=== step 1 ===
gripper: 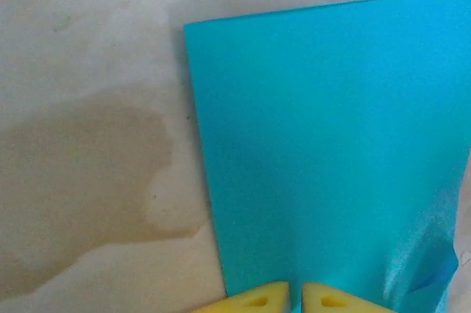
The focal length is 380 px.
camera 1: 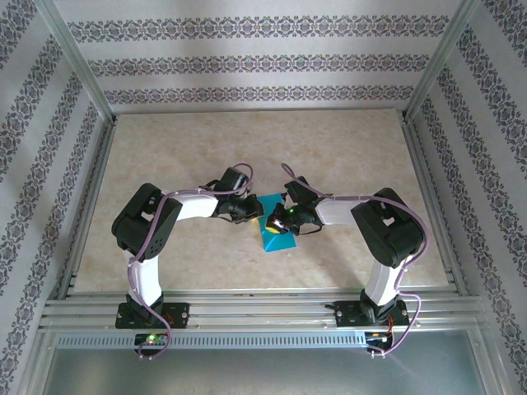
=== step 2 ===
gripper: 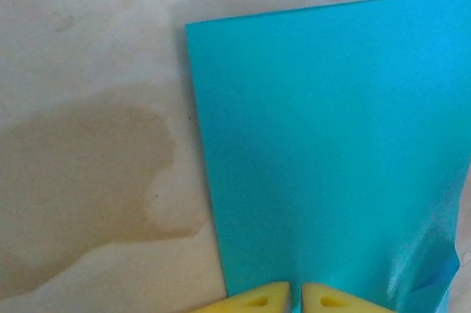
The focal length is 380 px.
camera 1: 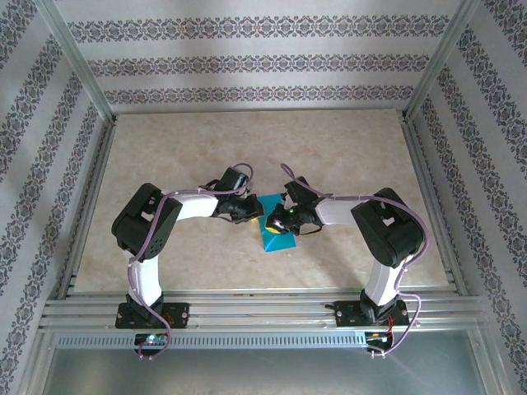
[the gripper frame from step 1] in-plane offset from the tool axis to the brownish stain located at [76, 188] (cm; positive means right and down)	(-3.3, -4.4)
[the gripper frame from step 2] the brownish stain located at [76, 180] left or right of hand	left
